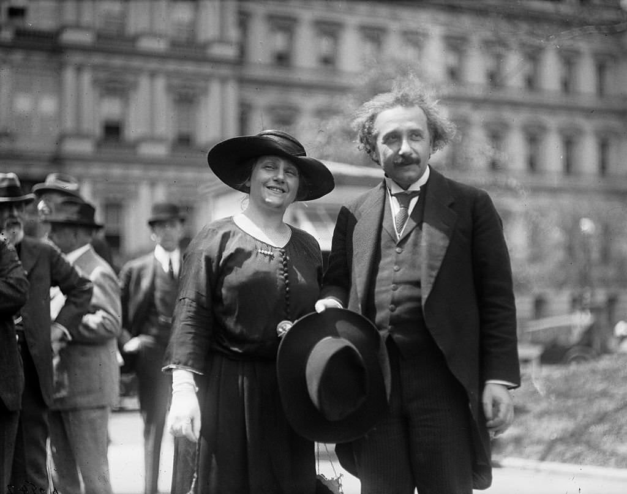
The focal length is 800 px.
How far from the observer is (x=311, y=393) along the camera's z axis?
3.27 meters

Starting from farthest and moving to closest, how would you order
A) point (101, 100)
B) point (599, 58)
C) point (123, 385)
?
1. point (599, 58)
2. point (101, 100)
3. point (123, 385)

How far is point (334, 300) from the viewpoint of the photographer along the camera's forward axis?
348cm

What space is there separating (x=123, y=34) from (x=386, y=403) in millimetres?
37557

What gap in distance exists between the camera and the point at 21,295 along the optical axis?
4301 mm

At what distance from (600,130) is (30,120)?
32836 millimetres

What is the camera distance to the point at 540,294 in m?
44.8

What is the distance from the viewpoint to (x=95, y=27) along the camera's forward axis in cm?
3728

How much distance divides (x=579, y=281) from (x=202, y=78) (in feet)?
66.3

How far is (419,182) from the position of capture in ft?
12.0

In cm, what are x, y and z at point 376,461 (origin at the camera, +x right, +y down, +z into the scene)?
(26, 90, 334)

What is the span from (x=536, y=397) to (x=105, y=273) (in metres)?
6.53

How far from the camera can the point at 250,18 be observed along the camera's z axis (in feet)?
134

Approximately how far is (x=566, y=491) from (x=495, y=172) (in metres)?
29.2

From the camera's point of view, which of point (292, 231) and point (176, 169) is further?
point (176, 169)

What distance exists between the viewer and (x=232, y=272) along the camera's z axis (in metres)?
3.57

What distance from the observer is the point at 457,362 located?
3.29 m

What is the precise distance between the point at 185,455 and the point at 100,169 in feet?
115

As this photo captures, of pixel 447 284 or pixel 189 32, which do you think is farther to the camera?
pixel 189 32

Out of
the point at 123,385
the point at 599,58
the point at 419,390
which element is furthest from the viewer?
the point at 599,58

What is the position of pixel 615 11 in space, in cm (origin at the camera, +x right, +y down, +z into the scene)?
(345, -269, 914)

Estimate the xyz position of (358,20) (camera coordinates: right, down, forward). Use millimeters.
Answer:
(2409, -12129, 42844)
